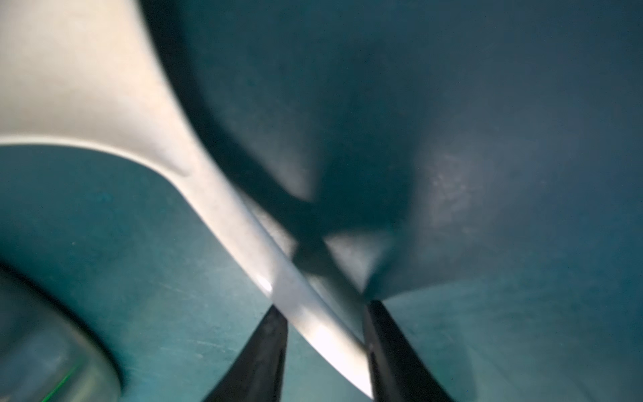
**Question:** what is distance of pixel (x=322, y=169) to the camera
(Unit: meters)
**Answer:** Around 0.076 m

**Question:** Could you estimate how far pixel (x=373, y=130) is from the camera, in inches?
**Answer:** Around 2.7 in

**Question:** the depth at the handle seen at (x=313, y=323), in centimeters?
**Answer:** Around 7.5 cm

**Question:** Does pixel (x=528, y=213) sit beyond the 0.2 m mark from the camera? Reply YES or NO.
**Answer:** NO

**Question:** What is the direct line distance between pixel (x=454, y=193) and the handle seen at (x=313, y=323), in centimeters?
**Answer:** Around 6.2 cm

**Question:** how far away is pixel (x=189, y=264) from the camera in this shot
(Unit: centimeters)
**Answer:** Around 10.4 cm

